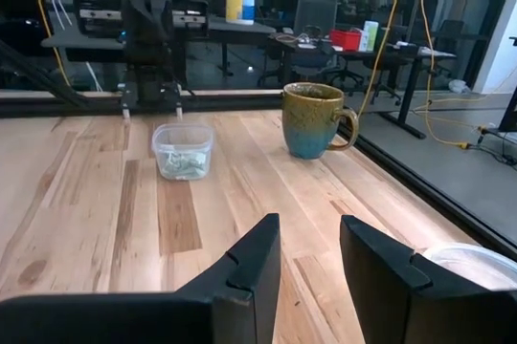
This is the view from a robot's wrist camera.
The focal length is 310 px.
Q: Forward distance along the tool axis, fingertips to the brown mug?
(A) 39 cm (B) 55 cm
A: A
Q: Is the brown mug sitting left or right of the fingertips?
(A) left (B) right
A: B
